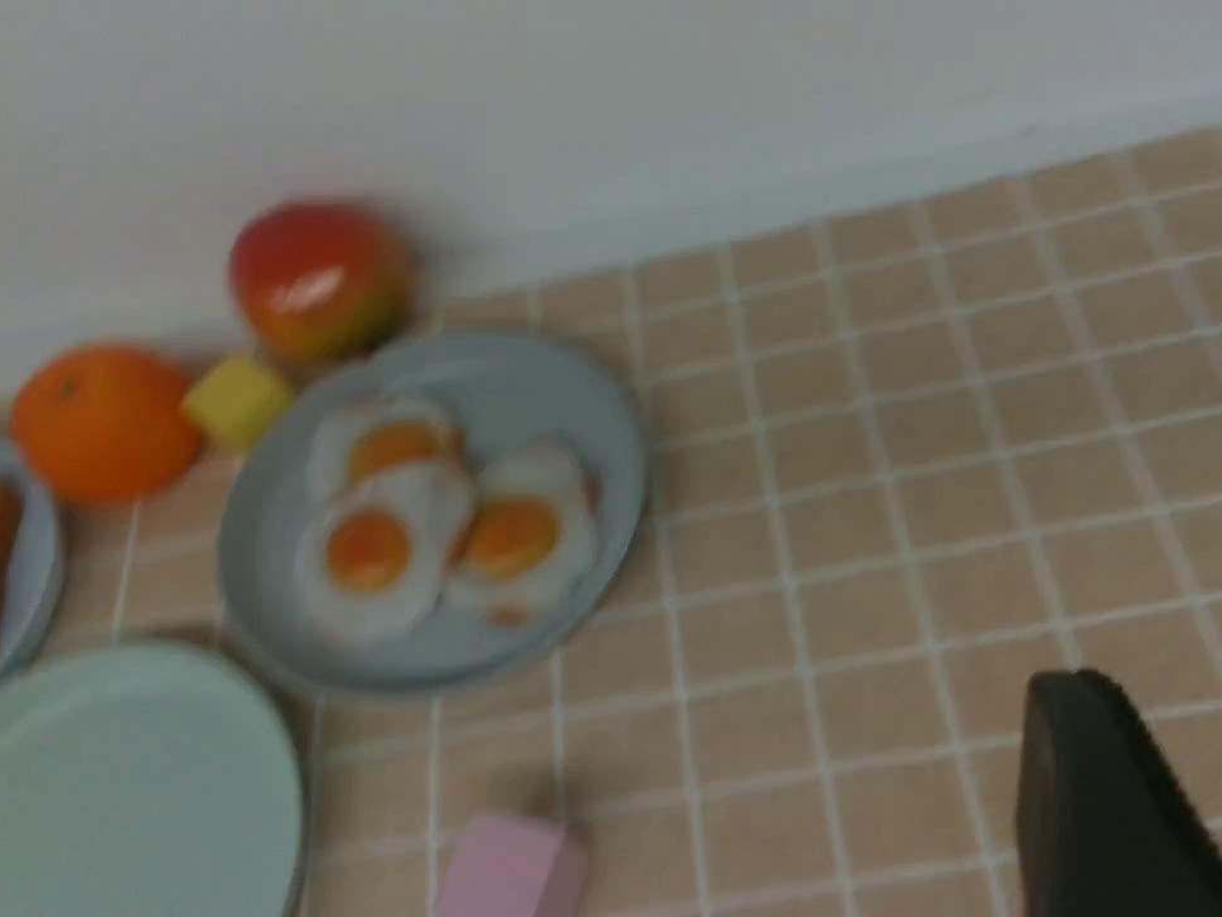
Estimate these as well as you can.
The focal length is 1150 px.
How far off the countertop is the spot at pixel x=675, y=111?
~5.3 cm
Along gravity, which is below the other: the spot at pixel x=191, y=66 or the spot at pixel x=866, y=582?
the spot at pixel x=866, y=582
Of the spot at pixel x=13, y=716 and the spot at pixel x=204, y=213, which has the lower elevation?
the spot at pixel x=13, y=716
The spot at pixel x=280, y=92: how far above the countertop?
~11.0 cm
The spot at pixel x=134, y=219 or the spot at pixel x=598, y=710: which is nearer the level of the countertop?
the spot at pixel x=598, y=710
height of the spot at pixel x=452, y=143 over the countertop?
~6.3 cm
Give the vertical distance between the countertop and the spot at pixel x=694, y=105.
~5.4 cm
